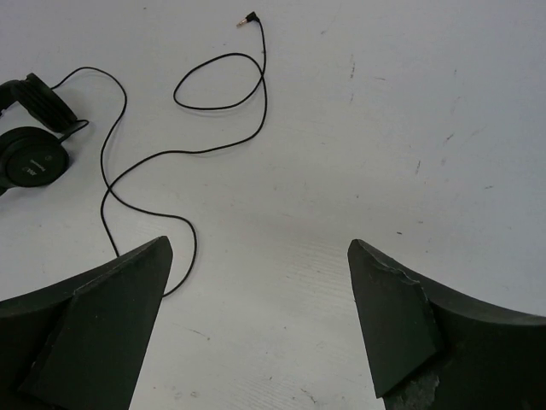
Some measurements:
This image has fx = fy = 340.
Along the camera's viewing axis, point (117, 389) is 10.1 cm out.
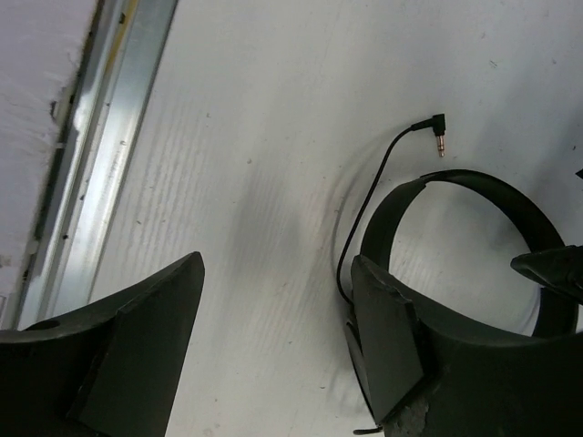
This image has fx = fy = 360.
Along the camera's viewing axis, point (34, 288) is 22.3 cm out.
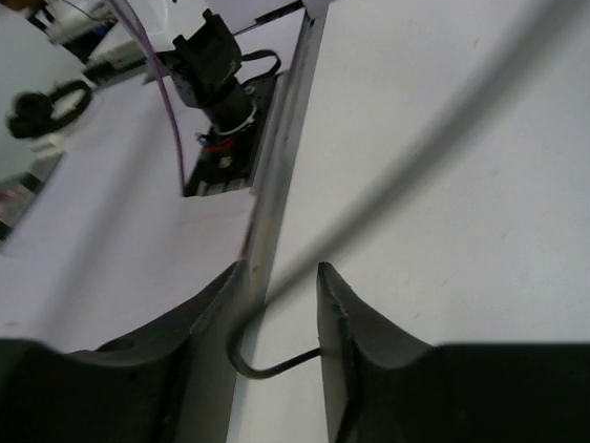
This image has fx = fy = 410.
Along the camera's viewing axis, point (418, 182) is 37.6 cm out.
